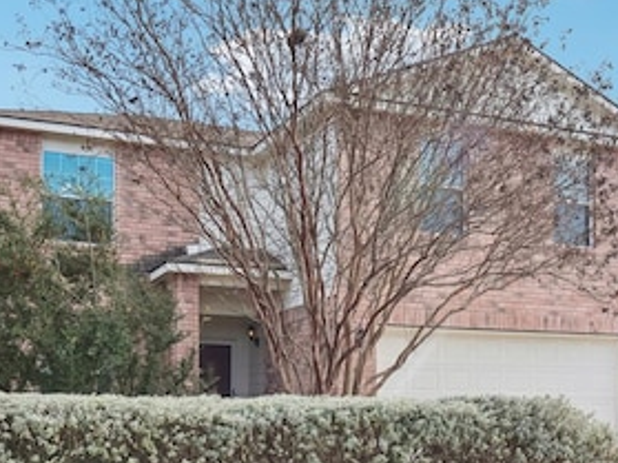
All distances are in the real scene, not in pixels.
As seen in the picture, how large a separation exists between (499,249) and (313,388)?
2376mm

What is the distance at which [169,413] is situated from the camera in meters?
4.86

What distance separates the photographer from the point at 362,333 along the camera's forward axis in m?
9.01

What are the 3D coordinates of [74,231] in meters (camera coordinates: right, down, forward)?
(-3.26, 0.00, 13.66)

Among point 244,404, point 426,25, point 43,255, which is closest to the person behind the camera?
point 244,404

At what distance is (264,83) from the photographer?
8.59m

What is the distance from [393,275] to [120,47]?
126 inches

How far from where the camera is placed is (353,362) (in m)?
9.38

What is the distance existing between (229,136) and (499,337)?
26.8ft

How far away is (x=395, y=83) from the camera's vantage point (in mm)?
8625

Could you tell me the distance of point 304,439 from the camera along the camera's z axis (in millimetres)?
5141

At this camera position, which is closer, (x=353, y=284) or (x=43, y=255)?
(x=353, y=284)

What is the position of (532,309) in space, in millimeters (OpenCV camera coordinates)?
(3636, 1262, 15924)

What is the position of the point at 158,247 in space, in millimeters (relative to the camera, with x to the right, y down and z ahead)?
(-2475, 257, 16142)

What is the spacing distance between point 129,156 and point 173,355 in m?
4.90

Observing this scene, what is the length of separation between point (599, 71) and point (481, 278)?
2.37 metres

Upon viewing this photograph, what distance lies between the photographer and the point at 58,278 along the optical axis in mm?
12205

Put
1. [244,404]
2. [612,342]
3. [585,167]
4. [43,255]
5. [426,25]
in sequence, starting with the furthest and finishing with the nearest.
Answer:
1. [612,342]
2. [43,255]
3. [585,167]
4. [426,25]
5. [244,404]

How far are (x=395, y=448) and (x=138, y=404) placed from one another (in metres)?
1.42

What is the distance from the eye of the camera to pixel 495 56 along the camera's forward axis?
898cm

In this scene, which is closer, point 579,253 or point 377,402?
point 377,402

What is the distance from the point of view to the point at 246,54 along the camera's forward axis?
28.3 ft

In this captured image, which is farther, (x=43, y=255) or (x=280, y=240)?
(x=43, y=255)
